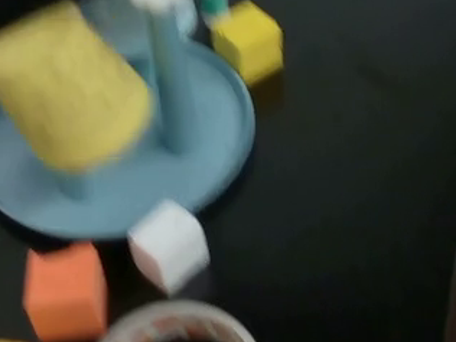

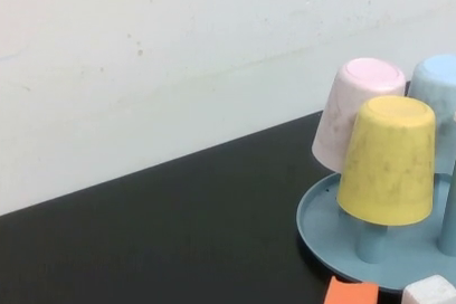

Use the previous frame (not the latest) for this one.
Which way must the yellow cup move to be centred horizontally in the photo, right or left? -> right
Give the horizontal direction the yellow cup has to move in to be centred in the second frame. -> left
